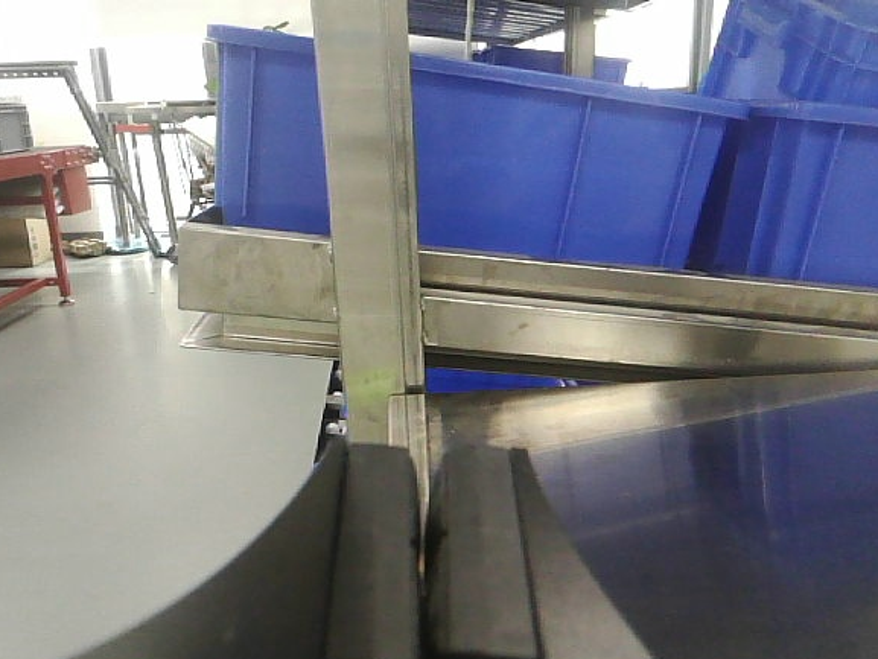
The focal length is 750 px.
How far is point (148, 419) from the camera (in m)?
2.073
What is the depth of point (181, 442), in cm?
193.1
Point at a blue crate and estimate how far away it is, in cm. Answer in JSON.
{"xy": [819, 194], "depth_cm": 62.9}
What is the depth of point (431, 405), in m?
0.549
